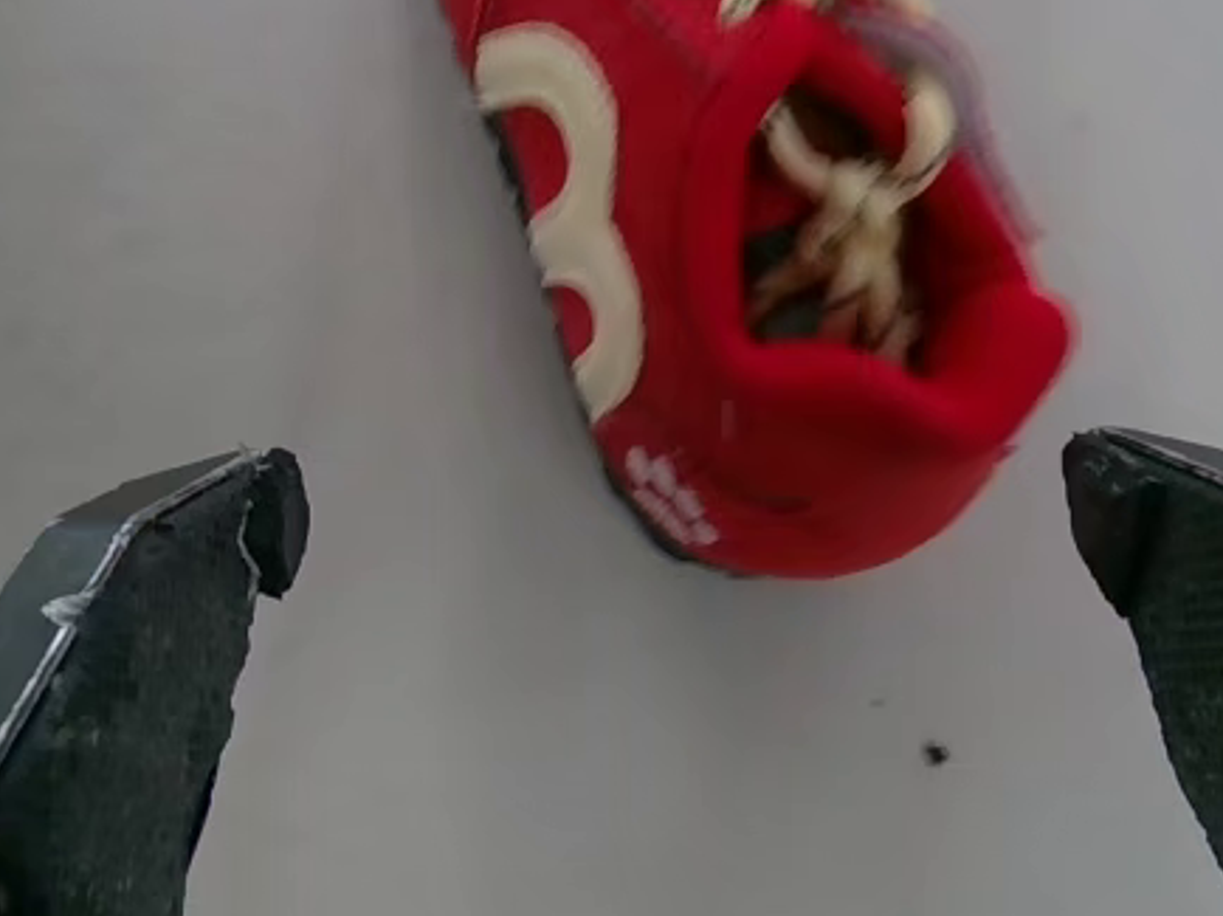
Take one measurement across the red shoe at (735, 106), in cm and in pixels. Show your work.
True size ≈ 6.3 cm
Edge pixels: (517, 196), (932, 26)
Size in pixels = √((932 − 517)² + (196 − 26)²) = 448 px
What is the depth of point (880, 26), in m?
0.15
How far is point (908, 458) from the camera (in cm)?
13.2
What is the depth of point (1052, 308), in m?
0.14
